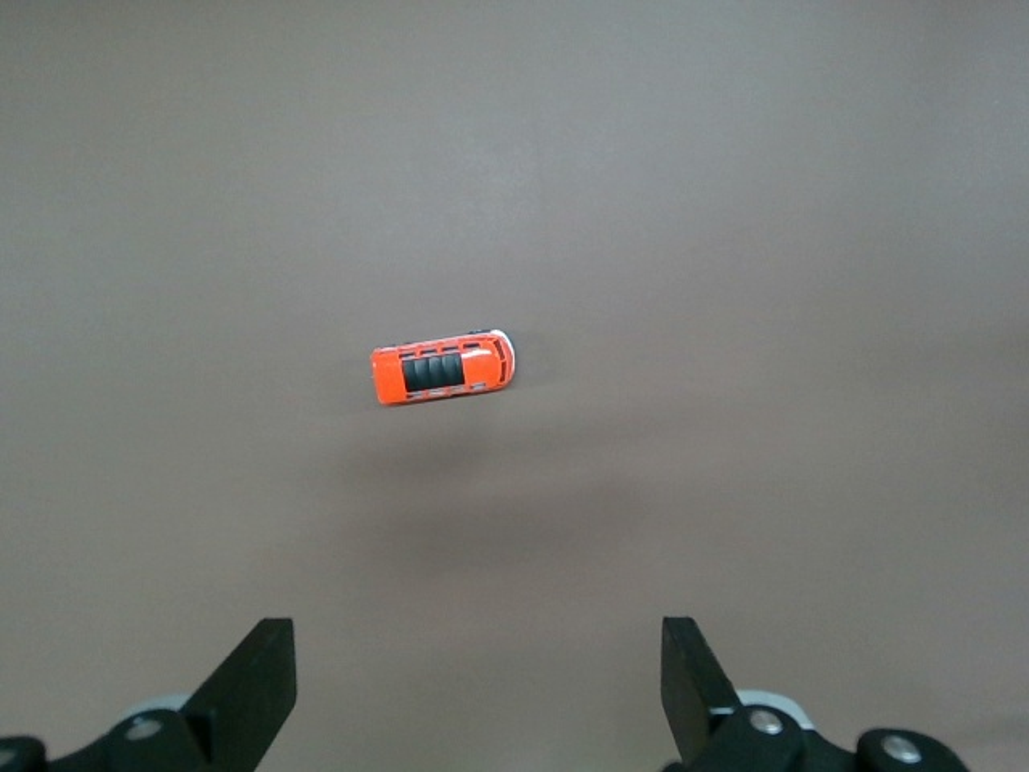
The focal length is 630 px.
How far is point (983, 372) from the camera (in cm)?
58.3
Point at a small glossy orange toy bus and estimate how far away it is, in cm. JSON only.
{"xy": [473, 362], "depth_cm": 52.7}
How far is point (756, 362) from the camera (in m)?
0.578
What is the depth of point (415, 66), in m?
0.529
